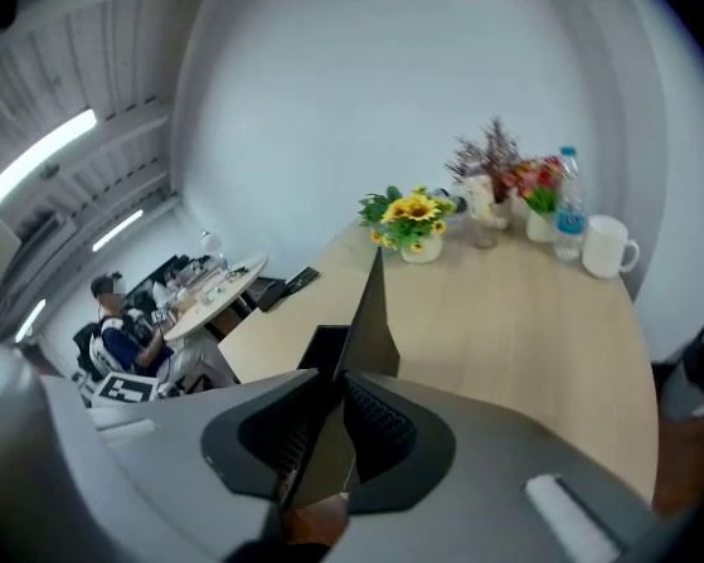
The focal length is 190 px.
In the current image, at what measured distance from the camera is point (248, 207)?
1.741 m

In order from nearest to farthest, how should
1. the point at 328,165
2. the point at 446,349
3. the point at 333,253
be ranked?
the point at 446,349, the point at 333,253, the point at 328,165

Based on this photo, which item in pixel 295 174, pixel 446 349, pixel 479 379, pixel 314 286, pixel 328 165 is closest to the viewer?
pixel 479 379

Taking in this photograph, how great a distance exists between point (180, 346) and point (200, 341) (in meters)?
0.198

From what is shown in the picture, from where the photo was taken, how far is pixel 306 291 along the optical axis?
0.640 m

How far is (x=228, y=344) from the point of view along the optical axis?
1.822 feet

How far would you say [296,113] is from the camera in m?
0.867

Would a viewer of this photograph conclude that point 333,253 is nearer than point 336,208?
Yes

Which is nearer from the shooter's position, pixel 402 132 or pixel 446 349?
pixel 446 349

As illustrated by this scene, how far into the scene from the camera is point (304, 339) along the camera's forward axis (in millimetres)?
460

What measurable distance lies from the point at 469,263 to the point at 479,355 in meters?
0.242

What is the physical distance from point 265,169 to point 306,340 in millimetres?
1466

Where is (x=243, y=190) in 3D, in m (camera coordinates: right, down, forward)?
(-1.061, -0.905, 1.601)

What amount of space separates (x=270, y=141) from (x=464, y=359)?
5.138 feet

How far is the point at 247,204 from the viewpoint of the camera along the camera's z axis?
1.721 m

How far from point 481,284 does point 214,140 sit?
2289mm

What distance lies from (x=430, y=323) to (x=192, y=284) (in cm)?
327.0

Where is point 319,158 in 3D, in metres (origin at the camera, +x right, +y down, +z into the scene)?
(-0.190, -0.755, 1.026)

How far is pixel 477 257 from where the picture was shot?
42.8cm

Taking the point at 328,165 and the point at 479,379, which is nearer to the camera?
the point at 479,379

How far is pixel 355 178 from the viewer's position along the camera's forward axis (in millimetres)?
1013

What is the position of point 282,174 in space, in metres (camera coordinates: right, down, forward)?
(-0.506, -0.803, 1.248)

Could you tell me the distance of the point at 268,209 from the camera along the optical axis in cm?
159.1
